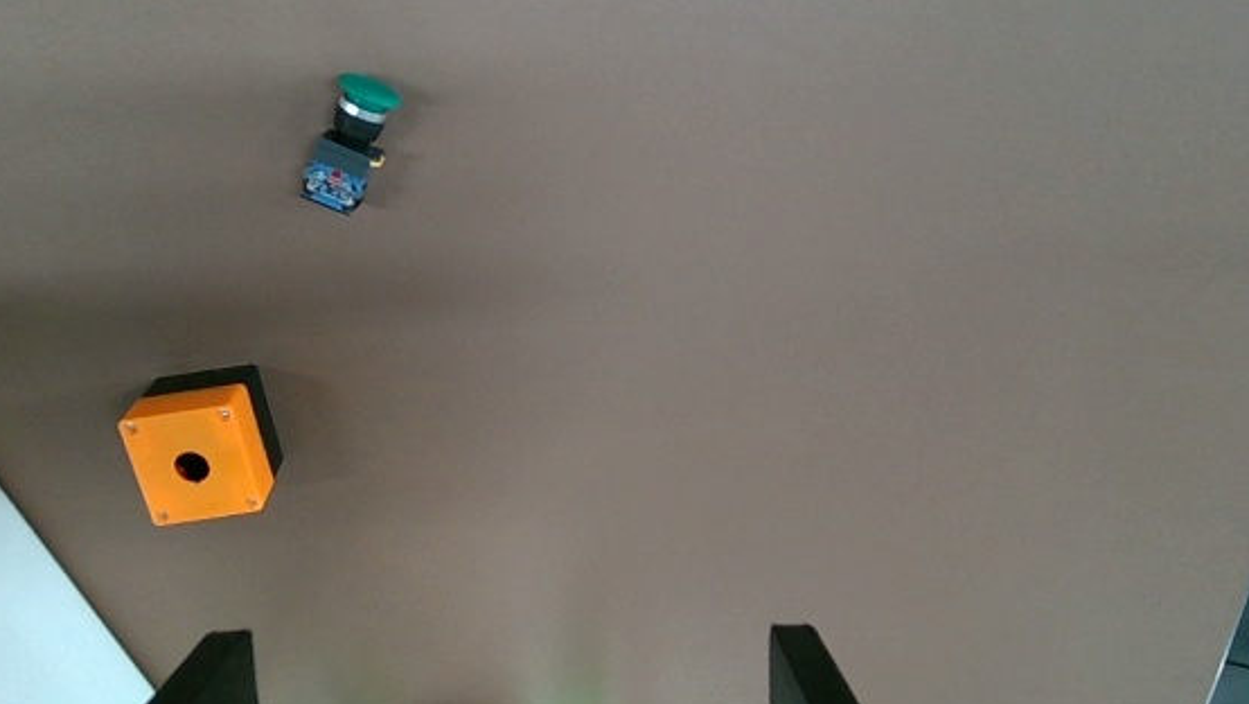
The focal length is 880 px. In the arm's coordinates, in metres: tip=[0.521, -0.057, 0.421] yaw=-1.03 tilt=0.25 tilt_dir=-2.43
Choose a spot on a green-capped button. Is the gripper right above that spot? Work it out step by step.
Green-capped button: at (368, 93)
Spot straight below the gripper: (517, 184)
Error right in the image ≈ -0.085 m
Error up in the image ≈ 0.062 m
Image right, in the arm's axes = (cos(yaw), sin(yaw)) = (cos(-1.03), sin(-1.03)) = (0.515, -0.857)
Image up, in the arm's axes = (-sin(yaw), cos(yaw)) = (0.857, 0.515)
Move = error right × image right + error up × image up = -0.085 × (0.515, -0.857) + 0.062 × (0.857, 0.515) = (0.009, 0.105) m
Goal = tip + move = (0.521, -0.057) + (0.009, 0.105) = (0.530, 0.048) m
Length of the move = √(0.009² + 0.105²) = 0.105 m
Lined up (within 0.02 m)? 0.105 ≥ 0.02, so no
